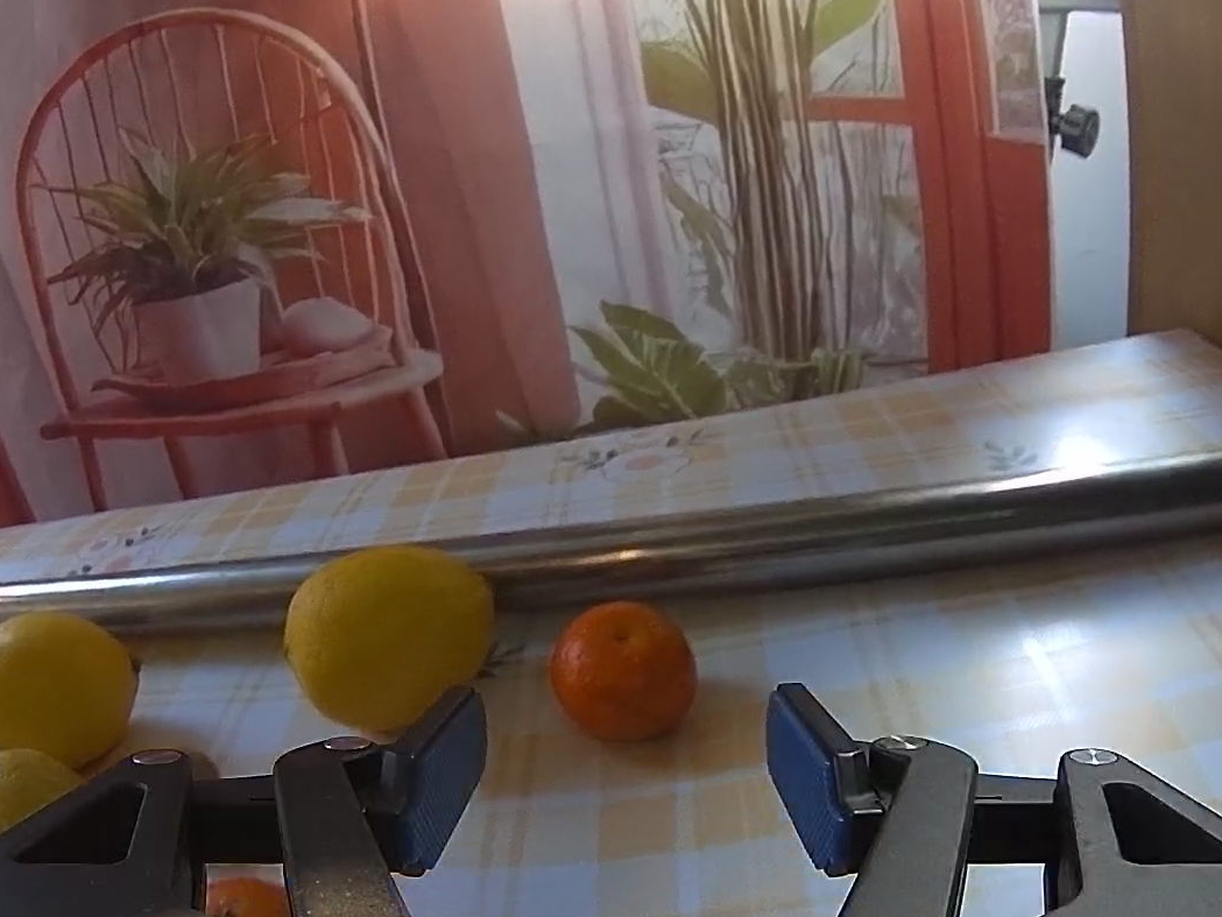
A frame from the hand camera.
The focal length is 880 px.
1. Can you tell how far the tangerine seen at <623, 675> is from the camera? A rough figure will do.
22 cm
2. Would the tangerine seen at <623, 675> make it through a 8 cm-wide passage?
yes
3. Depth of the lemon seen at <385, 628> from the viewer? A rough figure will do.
23 cm
